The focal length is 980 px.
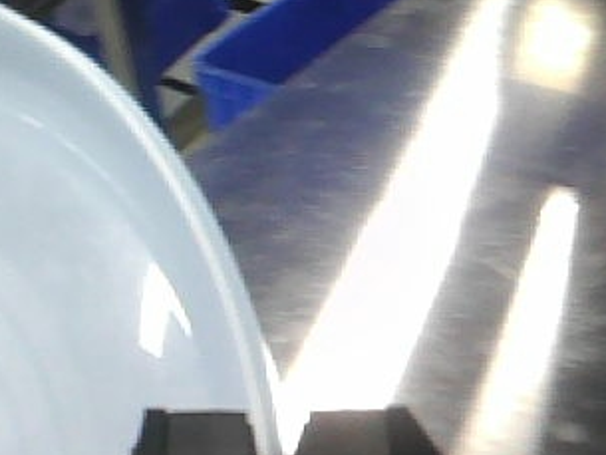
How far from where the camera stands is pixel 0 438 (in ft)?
0.576

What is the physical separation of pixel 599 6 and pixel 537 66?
91mm

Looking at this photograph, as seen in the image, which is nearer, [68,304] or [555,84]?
[68,304]

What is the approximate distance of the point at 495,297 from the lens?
49.4 cm

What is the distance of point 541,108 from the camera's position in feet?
2.067

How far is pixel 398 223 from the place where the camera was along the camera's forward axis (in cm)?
53.8

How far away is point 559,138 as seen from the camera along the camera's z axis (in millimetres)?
605

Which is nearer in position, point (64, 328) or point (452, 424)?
point (64, 328)

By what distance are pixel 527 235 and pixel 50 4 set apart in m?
0.858

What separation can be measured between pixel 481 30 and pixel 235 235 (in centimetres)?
28.1

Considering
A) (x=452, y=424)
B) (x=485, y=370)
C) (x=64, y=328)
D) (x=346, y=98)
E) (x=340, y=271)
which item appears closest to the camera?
(x=64, y=328)

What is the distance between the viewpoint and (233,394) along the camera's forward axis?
0.457ft

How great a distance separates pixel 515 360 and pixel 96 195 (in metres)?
0.315

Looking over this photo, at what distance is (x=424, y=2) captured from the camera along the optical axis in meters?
0.771

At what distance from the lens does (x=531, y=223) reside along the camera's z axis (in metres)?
0.549

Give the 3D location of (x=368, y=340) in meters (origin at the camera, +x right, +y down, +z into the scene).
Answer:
(0.031, 0.053, 0.465)

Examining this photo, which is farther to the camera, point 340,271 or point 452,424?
point 340,271

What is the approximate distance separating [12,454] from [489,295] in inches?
13.85

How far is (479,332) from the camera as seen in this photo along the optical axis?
46.5cm

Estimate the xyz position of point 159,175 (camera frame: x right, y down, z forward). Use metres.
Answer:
(-0.021, -0.008, 0.146)

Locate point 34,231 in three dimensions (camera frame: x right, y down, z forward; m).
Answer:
(-0.049, 0.001, 0.178)

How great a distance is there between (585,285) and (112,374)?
0.359 meters

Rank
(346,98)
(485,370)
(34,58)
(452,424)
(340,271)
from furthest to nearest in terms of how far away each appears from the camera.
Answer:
(346,98), (340,271), (485,370), (452,424), (34,58)
